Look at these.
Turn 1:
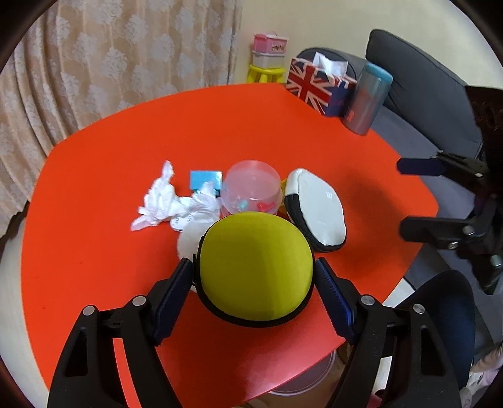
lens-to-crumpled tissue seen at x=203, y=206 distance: 0.165m
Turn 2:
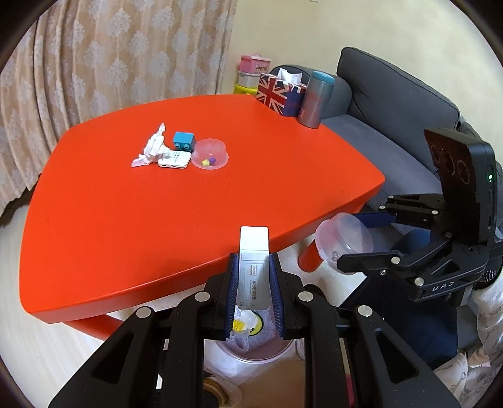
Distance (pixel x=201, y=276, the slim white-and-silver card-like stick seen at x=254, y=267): 0.099m
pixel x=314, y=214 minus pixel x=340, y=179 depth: -0.073m
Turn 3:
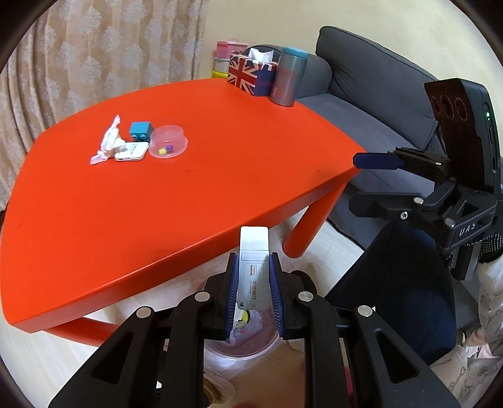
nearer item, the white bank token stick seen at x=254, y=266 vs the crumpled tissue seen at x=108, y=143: the white bank token stick
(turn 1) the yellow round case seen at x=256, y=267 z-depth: 0.104m
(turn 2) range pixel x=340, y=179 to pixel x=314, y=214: 0.124m
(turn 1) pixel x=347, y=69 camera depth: 0.380m
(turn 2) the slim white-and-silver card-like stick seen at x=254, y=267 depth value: 0.119m
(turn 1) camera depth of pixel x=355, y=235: 0.206m
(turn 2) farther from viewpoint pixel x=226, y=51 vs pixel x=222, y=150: pixel x=226, y=51
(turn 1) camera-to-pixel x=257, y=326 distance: 0.093m
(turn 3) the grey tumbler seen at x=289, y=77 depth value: 0.372m
